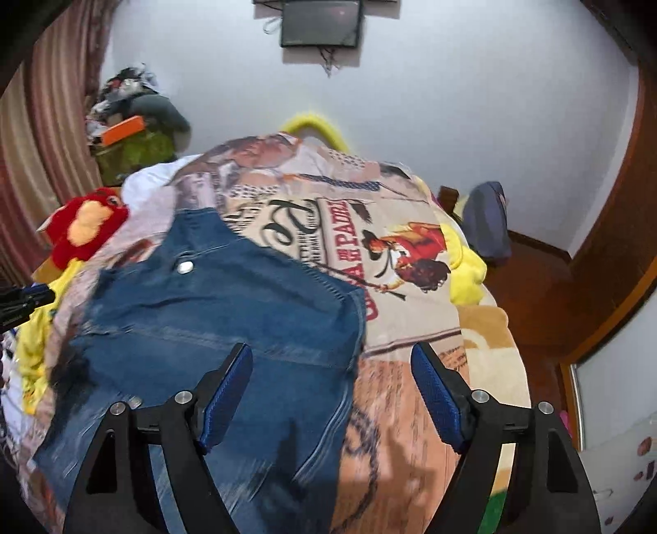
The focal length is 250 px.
How far back from the lens is the blue denim jacket at (213, 312)? Tell me briefly. Approximately 0.271 metres.
dist the printed blanket at (410, 262) to the blue denim jacket at (213, 312)? Tell me briefly. Just about 0.306 metres.
I'd like the distance from the camera to the point at (398, 136). Tell me briefly. 1.218 metres, roughly.
Please report the distance between the lens and the point at (542, 316). Tell me briefly. 1.040 metres.
How long would a straight line from the point at (302, 436) to the point at (542, 316) be? Tell me briefly. approx 1.471 metres
